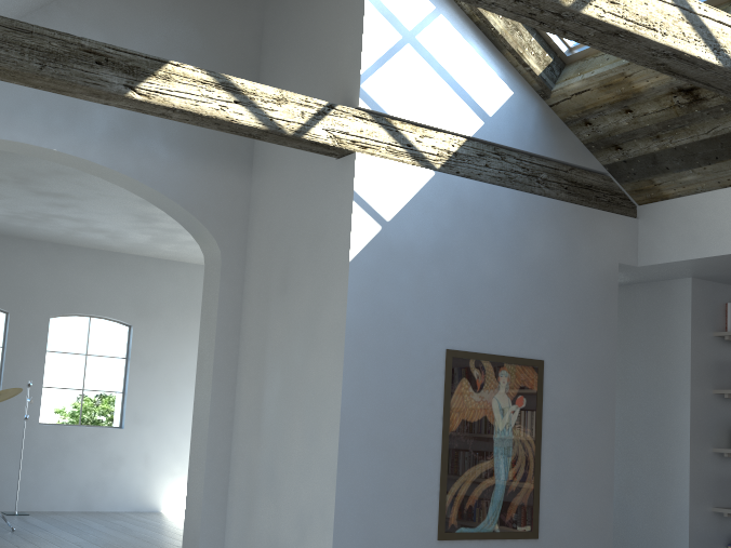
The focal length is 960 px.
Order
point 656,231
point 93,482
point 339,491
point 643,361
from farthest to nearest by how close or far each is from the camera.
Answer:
point 93,482 → point 643,361 → point 656,231 → point 339,491

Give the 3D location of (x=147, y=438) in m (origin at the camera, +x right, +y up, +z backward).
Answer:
(-2.51, -1.90, -10.99)

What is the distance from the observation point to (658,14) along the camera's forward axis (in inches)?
142

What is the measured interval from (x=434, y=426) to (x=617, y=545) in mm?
2348

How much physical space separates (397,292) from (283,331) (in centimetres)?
78

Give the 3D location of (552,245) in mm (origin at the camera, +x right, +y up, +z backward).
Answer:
(1143, 171, -5908)

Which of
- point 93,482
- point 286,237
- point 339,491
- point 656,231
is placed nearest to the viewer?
point 339,491

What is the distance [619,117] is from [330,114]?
71.8 inches

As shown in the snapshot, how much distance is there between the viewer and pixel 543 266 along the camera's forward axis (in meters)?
5.85

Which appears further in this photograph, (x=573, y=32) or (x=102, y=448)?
(x=102, y=448)

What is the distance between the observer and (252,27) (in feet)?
20.9

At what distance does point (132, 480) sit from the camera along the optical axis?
10.8 metres

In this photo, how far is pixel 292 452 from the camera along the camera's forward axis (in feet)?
17.5

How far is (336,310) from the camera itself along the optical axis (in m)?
5.13

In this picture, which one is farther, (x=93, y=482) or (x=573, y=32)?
(x=93, y=482)

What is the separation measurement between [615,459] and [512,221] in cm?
224

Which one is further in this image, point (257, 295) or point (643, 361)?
point (643, 361)

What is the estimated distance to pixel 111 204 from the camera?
852 cm

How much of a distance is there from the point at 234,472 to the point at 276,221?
1.58 meters

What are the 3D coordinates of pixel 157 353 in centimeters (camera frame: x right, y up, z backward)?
(-244, -94, -1116)

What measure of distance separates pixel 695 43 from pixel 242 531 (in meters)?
3.72

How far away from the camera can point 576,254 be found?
6016 millimetres

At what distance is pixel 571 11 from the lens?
3.36 meters
